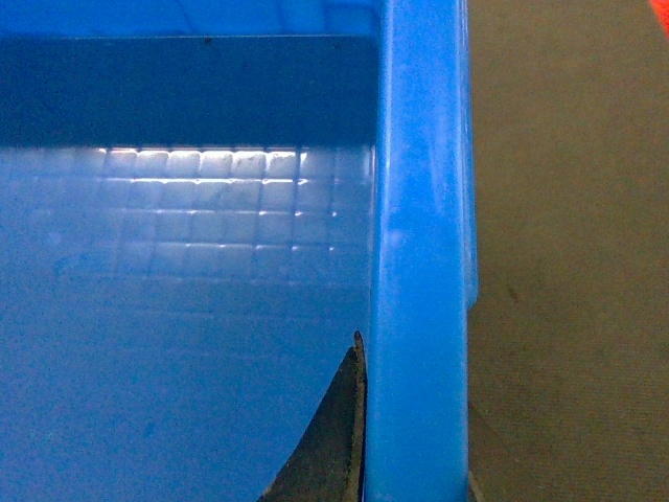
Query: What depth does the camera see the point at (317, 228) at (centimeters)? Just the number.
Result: 24.3
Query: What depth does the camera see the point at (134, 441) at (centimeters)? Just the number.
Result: 22.0
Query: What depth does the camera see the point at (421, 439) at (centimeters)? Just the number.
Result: 6.4
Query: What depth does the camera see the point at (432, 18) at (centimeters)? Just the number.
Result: 8.0
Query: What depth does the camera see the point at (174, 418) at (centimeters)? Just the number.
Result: 22.1
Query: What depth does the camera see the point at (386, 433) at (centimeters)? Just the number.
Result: 6.6
